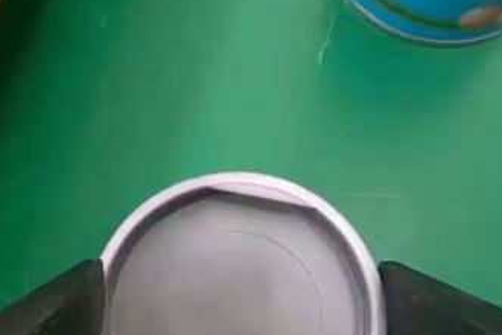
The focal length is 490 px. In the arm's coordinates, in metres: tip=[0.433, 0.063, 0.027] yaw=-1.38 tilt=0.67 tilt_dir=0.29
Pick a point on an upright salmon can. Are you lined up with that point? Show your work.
Upright salmon can: at (238, 317)
Spot straight below the gripper: (243, 283)
Offset right in the picture ≈ -0.001 m
Offset up in the picture ≈ -0.007 m
Picture right, in the arm's axes = (cos(yaw), sin(yaw)) = (cos(-1.38), sin(-1.38)) = (0.190, -0.982)
Picture up, in the arm's axes = (-sin(yaw), cos(yaw)) = (0.982, 0.190)
Move = offset right × picture right + offset up × picture up = -0.001 × (0.190, -0.982) + (-0.007) × (0.982, 0.190) = (-0.007, 0.000) m
Goal = tip + move = (0.433, 0.063) + (-0.007, 0.000) = (0.426, 0.063) m
Length of the move = √((-0.007)² + 0.000²) = 0.007 m
Lined up (within 0.02 m)? 0.007 < 0.02, so yes
